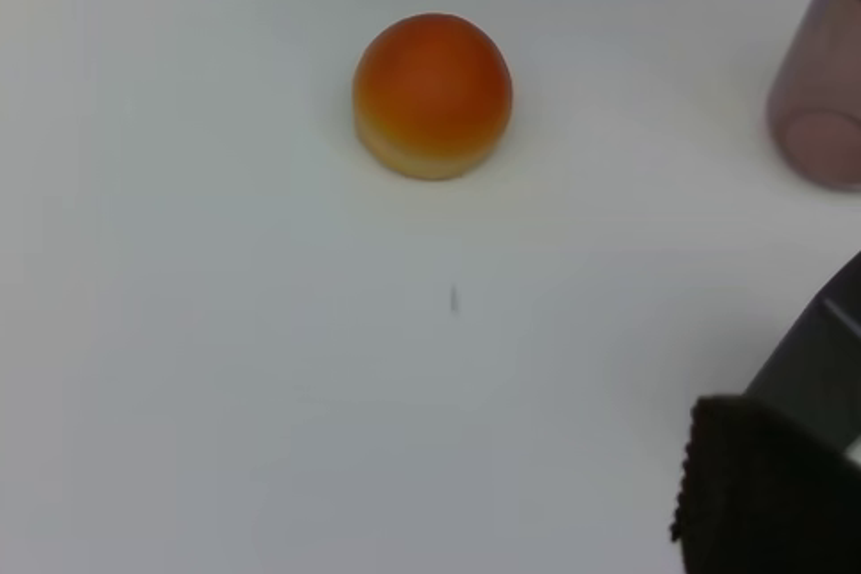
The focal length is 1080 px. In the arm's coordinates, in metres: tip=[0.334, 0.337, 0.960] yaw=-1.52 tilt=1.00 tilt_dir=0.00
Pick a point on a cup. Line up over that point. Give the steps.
Cup: pixel (820, 79)
Spot straight below the gripper: below the picture
Error right in the picture ≈ 0.209 m
Error up in the picture ≈ 0.216 m
Picture right, in the arm's axes = (cos(yaw), sin(yaw)) = (cos(-1.52), sin(-1.52)) = (0.051, -0.999)
Picture up, in the arm's axes = (-sin(yaw), cos(yaw)) = (0.999, 0.051)
Move = error right × picture right + error up × picture up = 0.209 × (0.051, -0.999) + 0.216 × (0.999, 0.051) = (0.226, -0.198) m
Target = tip + move = (0.334, 0.337) + (0.226, -0.198) = (0.560, 0.139) m
Length of the move = √(0.226² + (-0.198)²) = 0.300 m
Lined up before moving (within 0.02 m)? 0.300 ≥ 0.02, so no
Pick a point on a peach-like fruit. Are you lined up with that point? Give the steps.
Peach-like fruit: pixel (432, 93)
Spot straight below the gripper: below the picture
Error right in the picture ≈ 0.066 m
Error up in the picture ≈ 0.220 m
Picture right, in the arm's axes = (cos(yaw), sin(yaw)) = (cos(-1.52), sin(-1.52)) = (0.051, -0.999)
Picture up, in the arm's axes = (-sin(yaw), cos(yaw)) = (0.999, 0.051)
Move = error right × picture right + error up × picture up = 0.066 × (0.051, -0.999) + 0.220 × (0.999, 0.051) = (0.223, -0.055) m
Target = tip + move = (0.334, 0.337) + (0.223, -0.055) = (0.557, 0.282) m
Length of the move = √(0.223² + (-0.055)²) = 0.230 m
Lined up (within 0.02 m)? 0.230 ≥ 0.02, so no
